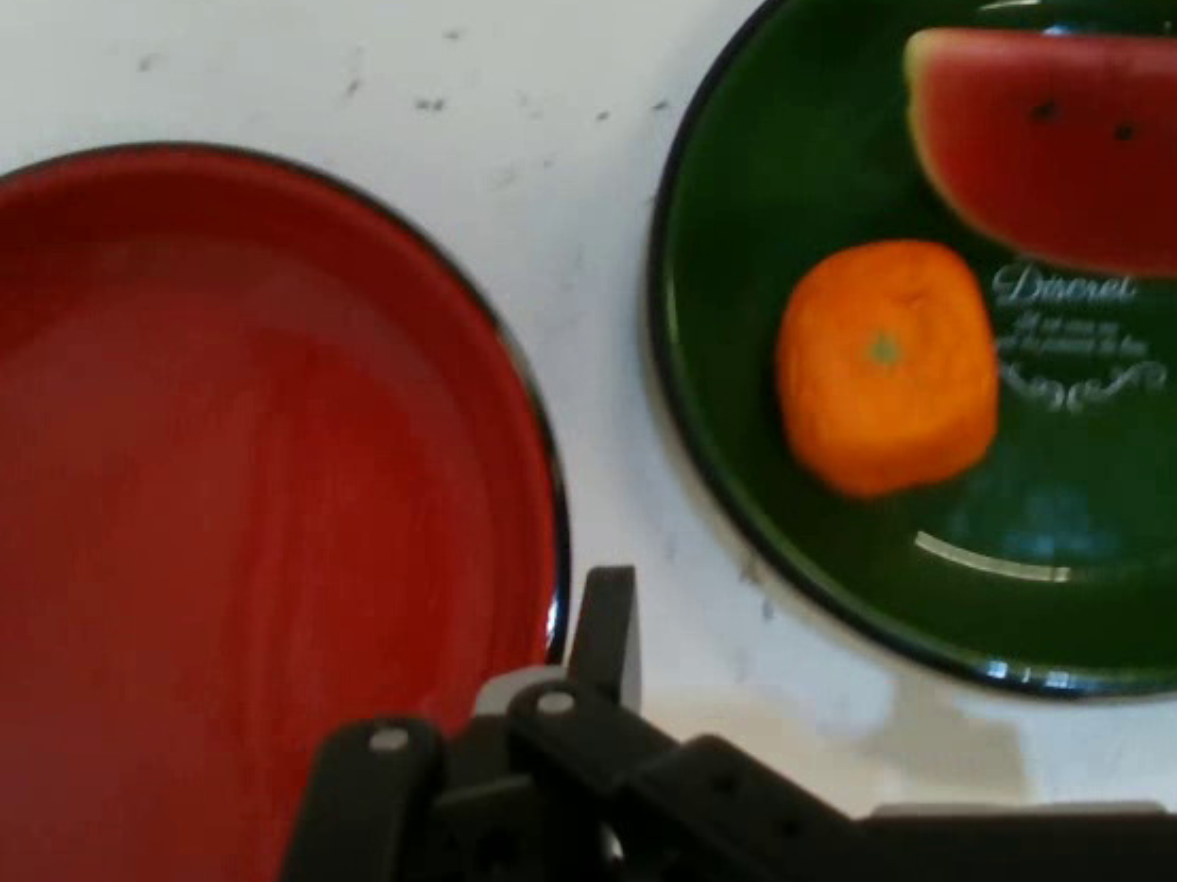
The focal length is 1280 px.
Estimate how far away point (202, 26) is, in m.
0.42
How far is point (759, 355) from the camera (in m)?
0.36
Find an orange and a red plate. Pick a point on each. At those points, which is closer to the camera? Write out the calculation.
Orange: at (884, 358), depth ~ 31.9 cm
Red plate: at (285, 521), depth ~ 37.0 cm
Comparison: 31.9 < 37.0
Closer: orange
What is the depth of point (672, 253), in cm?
35.6
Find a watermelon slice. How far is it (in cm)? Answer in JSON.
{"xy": [1107, 154], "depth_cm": 32.2}
